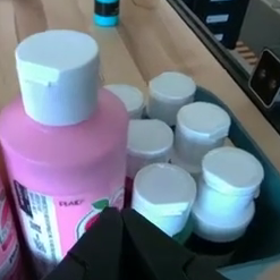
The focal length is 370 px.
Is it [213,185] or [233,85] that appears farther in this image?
[233,85]

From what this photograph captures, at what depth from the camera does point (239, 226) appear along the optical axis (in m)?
0.182

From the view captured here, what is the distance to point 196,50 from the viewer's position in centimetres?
46.6

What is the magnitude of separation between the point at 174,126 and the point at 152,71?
0.204 metres

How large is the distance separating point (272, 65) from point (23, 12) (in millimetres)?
352

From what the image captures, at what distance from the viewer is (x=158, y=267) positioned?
69 mm

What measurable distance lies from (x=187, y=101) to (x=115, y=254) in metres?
0.163

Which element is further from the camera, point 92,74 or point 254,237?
point 254,237

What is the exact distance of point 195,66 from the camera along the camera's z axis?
0.437 m

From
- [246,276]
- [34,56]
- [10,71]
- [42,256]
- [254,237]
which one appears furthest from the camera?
[10,71]

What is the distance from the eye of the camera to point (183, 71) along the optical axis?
0.429m

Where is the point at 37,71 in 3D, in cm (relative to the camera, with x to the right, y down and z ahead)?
(-3.1, -2.1, 11.0)

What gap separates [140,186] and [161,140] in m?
0.034

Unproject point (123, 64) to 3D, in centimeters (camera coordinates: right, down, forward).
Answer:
(-2.1, -8.7, 43.4)

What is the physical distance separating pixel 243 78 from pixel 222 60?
43mm

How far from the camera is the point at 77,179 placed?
0.118 metres

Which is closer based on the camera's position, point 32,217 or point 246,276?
point 32,217

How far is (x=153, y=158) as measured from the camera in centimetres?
18.3

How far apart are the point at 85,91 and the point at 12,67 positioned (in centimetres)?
33.2

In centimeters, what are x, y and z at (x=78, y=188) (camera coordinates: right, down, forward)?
(-2.1, 1.6, 12.1)

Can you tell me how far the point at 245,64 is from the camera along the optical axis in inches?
17.41

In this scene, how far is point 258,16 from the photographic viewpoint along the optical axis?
285.3 cm

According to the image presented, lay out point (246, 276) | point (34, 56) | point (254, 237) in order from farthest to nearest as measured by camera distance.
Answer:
1. point (254, 237)
2. point (246, 276)
3. point (34, 56)
